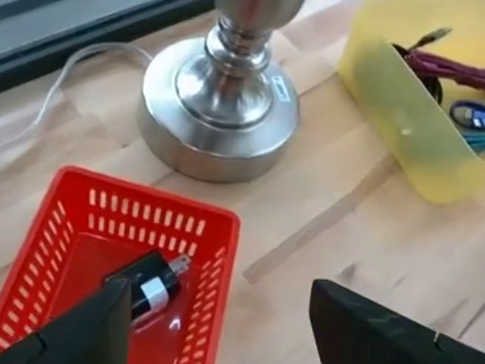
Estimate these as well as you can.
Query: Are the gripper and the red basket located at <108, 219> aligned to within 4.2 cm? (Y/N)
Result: N.
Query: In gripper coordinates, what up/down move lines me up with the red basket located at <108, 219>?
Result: 3.4 cm down.
